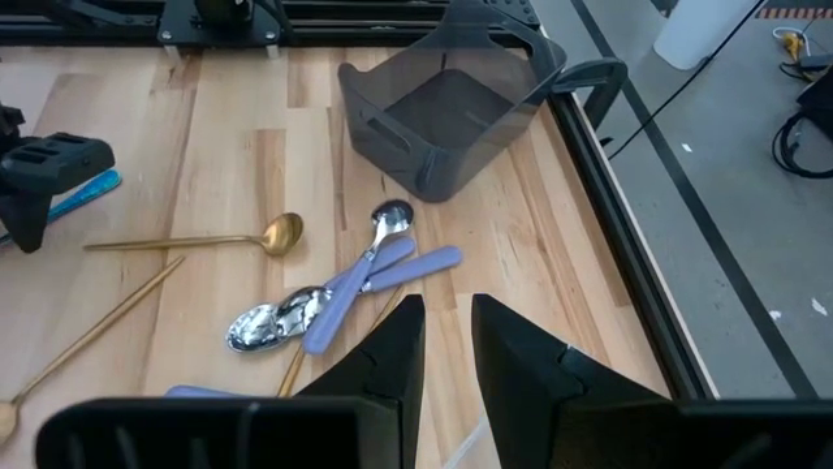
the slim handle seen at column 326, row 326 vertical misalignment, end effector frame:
11.2 cm down
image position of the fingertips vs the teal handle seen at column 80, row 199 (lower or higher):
lower
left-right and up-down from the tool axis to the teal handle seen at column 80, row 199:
29.7 cm to the left and 4.1 cm down
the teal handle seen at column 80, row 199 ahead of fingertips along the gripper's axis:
24.7 cm
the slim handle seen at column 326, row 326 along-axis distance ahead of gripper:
16.6 cm
